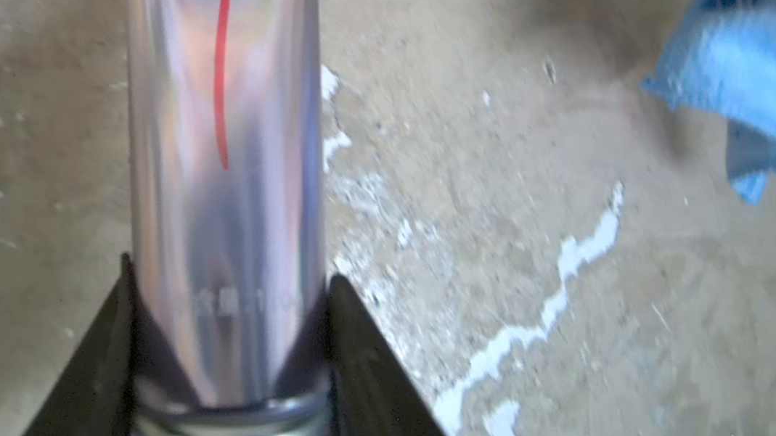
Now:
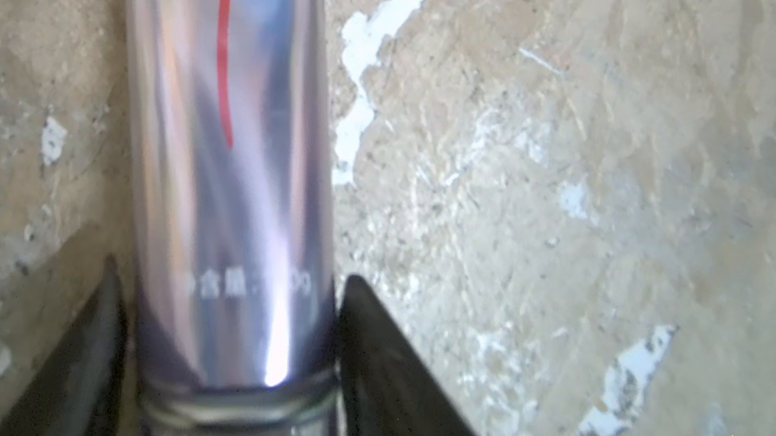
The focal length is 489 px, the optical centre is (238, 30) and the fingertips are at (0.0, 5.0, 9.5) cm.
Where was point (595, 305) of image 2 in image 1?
out of view
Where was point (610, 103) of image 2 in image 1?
[694, 366]
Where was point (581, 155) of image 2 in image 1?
[669, 390]
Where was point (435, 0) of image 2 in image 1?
[615, 250]
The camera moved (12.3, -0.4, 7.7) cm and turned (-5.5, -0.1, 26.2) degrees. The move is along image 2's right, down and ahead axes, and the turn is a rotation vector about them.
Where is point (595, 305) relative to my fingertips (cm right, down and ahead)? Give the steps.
Same point in image 1: out of view, so can't triangulate
Depth ~ 11.6 cm
Right of the camera ~ 8.5 cm
Down from the camera ~ 6.1 cm
From the fingertips = (right, down, depth) - fingertips = (8.5, 6.1, 11.6) - (0.0, 5.0, 9.5) = (8.5, 1.1, 2.1) cm
Between the fingers? no
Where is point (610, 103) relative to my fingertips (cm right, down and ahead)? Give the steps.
Same point in image 1: (694, 366)
Lens distortion: small
Corrected for the turn = (694, 366) rotated by (5.5, 0.1, -26.2) degrees = (766, 82)
Parallax in x = 766 - 610 = 156 px
Pixels from centre = 766 - 238 = 528 px
Depth = (focal length * move right - pixels from centre * move ahead) / parallax = (489 * 12.3 - 528 * 7.7) / 156 = (6014.7 - 4065.6) / 156 = 1949.1 / 156 = 12.5 cm
Right of the camera ~ 9.6 cm
Down from the camera ~ 1.7 cm
From the fingertips = (right, down, depth) - fingertips = (9.6, 1.7, 12.5) - (0.0, 5.0, 9.5) = (9.6, -3.3, 3.0) cm
Between the fingers? no
